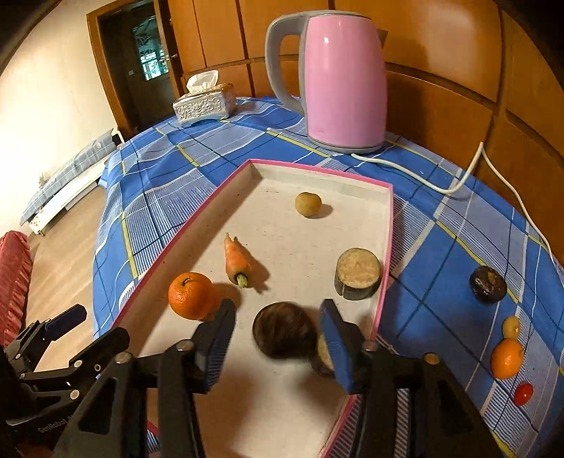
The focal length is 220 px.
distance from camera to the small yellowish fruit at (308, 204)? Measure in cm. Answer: around 21.3 centimeters
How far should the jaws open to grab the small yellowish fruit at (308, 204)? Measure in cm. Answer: around 2.8 centimeters
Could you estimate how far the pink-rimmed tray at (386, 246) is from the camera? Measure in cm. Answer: around 16.4 centimeters
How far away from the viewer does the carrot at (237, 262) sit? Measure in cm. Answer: around 17.6 centimeters
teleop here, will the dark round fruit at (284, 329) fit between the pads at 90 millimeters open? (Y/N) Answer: Y
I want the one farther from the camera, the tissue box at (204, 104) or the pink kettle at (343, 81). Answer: the tissue box
